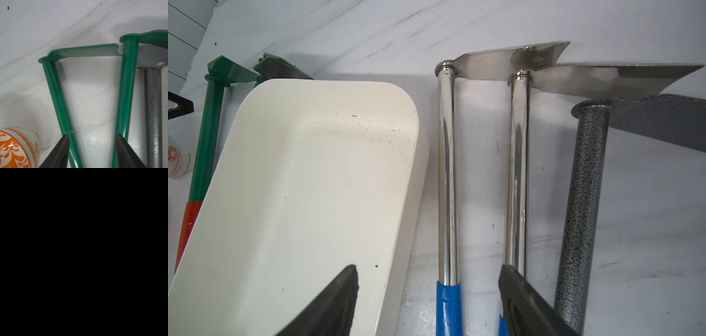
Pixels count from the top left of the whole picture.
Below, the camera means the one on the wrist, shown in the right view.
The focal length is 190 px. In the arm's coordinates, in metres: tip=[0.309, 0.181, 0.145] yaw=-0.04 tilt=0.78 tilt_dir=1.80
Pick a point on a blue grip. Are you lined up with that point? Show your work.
Blue grip: pixel (449, 312)
Where the gripper would land if it went straight down: (458, 249)
Gap right in the image ≈ -0.010 m
Gap up in the image ≈ -0.053 m
Image right, in the arm's axes = (cos(yaw), sin(yaw)) = (cos(-0.04), sin(-0.04)) = (0.999, -0.040)
Image up, in the arm's axes = (-sin(yaw), cos(yaw)) = (0.040, 0.999)
Move = gap right · image right + gap up · image up = -0.010 · (0.999, -0.040) + (-0.053) · (0.040, 0.999) = (-0.012, -0.053) m
Target = tip + move = (0.309, 0.181) + (-0.012, -0.053) = (0.297, 0.128) m
Distance to move = √((-0.012)² + (-0.053)²) = 0.054 m
Lined up (within 0.02 m)? 0.054 ≥ 0.02, so no
